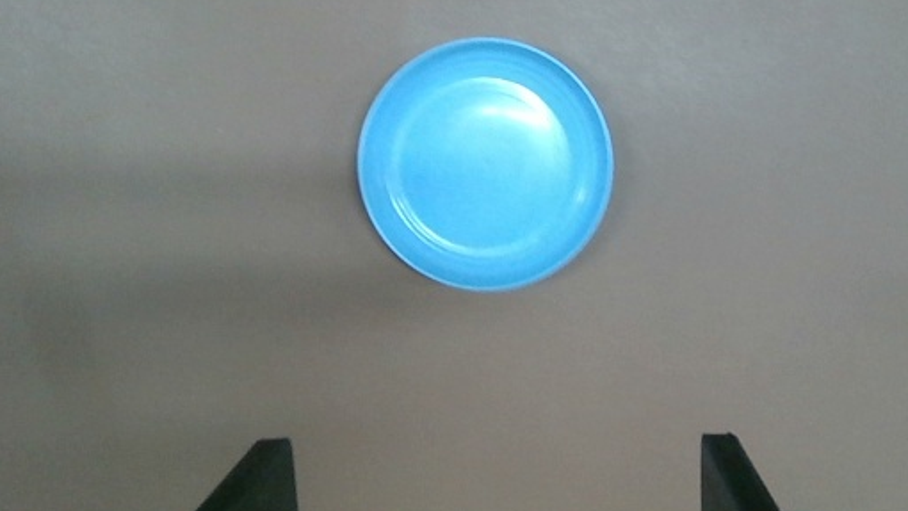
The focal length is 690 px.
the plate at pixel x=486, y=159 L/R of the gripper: left
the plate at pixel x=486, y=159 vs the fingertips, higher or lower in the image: higher
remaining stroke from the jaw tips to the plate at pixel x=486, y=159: 392 millimetres
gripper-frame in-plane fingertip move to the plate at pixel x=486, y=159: left 31 millimetres, then up 45 millimetres
